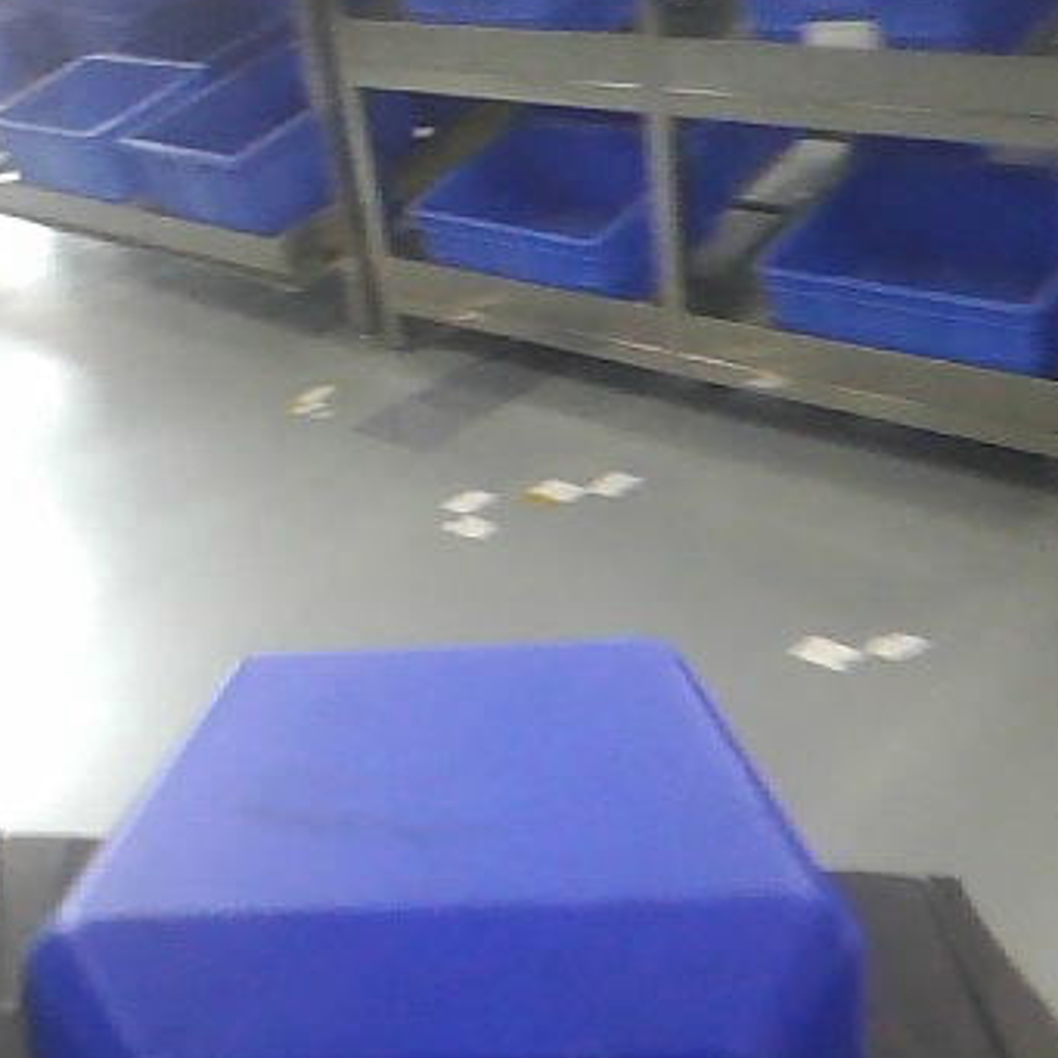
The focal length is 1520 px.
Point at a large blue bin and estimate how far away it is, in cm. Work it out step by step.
Pixel: (448, 994)
Edge pixels: (35, 1044), (857, 1044)
Span in pixels = 857 - 35 = 822 px
Real span: about 4.3 cm
Depth = focal length * real span / span in pixels = 1520 * 4.3 / 822 = 8.0 cm
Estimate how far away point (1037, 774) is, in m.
1.57
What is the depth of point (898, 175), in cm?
237.2
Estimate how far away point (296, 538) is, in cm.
222.8
